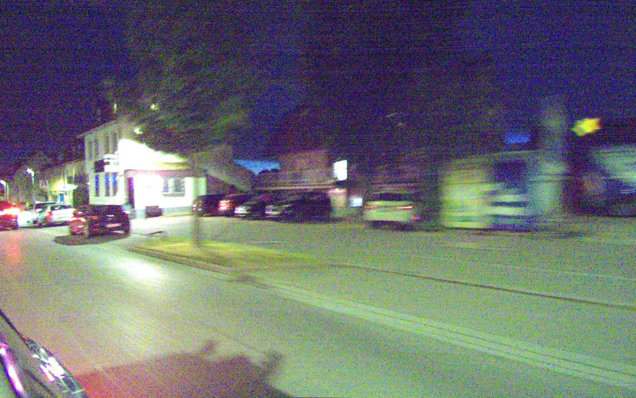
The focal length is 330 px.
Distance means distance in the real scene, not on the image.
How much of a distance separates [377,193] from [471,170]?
339 cm

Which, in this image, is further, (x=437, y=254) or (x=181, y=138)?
(x=181, y=138)

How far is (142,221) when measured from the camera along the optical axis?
20.8 meters

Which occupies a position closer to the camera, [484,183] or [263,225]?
[484,183]

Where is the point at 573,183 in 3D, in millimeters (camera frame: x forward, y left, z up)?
(16902, -13339, 709)

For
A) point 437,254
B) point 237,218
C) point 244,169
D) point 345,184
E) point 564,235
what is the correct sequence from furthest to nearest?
point 244,169
point 345,184
point 237,218
point 564,235
point 437,254

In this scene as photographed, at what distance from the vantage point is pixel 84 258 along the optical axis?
8.87 m

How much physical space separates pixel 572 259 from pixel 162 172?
83.1 ft

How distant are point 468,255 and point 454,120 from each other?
4.67 meters

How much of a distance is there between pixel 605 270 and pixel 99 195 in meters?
32.3

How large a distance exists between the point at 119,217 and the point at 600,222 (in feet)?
58.7

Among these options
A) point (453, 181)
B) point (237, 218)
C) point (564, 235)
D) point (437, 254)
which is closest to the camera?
point (437, 254)

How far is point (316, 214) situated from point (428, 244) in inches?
416

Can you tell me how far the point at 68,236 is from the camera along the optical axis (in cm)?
1506

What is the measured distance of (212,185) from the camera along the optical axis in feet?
97.9

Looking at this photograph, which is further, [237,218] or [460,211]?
[237,218]

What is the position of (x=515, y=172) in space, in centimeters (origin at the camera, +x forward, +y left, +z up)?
(969, -593, 72)

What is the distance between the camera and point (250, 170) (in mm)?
32722

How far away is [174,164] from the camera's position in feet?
87.6

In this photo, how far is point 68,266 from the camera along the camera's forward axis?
25.5 feet

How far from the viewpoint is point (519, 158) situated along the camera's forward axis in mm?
9340

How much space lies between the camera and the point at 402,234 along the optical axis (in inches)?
413

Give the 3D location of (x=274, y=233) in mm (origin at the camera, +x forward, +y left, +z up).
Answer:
(12416, 1448, -1302)
